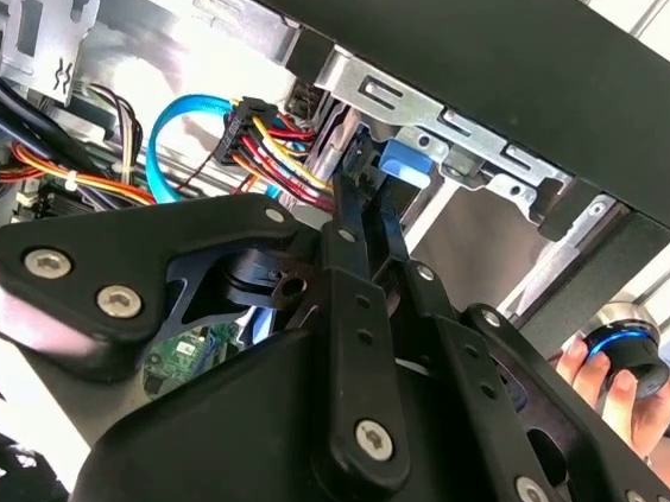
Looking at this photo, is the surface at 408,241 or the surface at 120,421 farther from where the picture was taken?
The surface at 408,241.
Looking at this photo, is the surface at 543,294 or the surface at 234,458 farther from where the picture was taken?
The surface at 543,294.
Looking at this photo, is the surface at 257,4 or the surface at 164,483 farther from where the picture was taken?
The surface at 257,4.
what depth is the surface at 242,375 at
7.4 centimetres.
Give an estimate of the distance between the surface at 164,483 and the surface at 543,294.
14.2 centimetres.
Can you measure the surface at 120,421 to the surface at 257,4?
9.8 centimetres.
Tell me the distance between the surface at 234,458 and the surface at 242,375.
1.5 centimetres.
